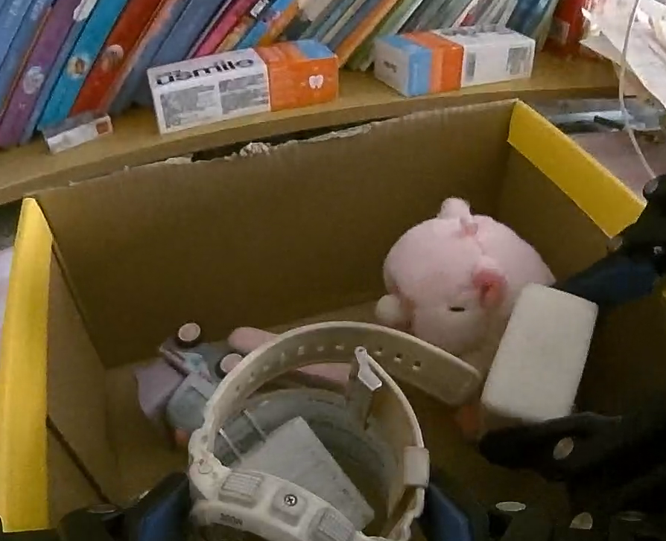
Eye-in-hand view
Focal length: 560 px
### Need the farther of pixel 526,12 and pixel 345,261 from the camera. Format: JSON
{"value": "pixel 526,12"}

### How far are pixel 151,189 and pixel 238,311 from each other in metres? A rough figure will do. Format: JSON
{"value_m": 0.08}

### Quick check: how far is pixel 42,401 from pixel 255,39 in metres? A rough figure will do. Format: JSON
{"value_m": 0.37}

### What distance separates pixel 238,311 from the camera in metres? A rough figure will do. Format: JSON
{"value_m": 0.28}

